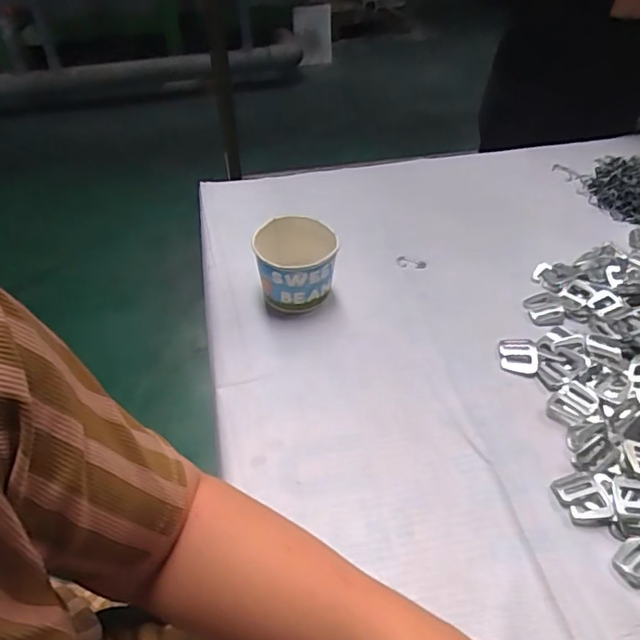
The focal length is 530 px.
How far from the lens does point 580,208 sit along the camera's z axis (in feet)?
2.453

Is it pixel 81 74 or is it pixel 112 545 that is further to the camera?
pixel 81 74

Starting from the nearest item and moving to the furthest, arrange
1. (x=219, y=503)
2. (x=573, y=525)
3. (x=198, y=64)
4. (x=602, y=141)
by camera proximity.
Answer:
(x=219, y=503) < (x=573, y=525) < (x=602, y=141) < (x=198, y=64)

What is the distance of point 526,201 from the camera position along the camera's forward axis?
76.1 centimetres

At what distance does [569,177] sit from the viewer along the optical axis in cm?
79.9

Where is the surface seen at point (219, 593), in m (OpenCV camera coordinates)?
(-0.054, 0.147, 0.286)

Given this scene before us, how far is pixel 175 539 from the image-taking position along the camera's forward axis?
0.310 meters

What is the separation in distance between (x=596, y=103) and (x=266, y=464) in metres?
1.124

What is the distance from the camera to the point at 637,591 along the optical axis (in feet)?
1.315

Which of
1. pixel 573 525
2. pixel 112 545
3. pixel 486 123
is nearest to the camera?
pixel 112 545

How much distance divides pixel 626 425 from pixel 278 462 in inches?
12.35

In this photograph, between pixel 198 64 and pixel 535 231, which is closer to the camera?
pixel 535 231

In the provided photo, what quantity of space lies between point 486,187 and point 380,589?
65.4cm

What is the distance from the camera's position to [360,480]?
46.6 cm

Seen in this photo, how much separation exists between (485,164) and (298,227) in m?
0.390

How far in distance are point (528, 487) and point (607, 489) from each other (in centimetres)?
6.3

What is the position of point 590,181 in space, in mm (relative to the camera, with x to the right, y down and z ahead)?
(390, -200, 771)

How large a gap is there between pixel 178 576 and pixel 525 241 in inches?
22.60

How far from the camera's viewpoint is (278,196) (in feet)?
2.450

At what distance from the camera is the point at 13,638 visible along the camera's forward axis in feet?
0.755

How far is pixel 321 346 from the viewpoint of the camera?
0.581m

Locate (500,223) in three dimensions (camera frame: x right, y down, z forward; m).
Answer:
(0.244, -0.130, 0.722)

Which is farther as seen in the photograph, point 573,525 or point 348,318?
point 348,318
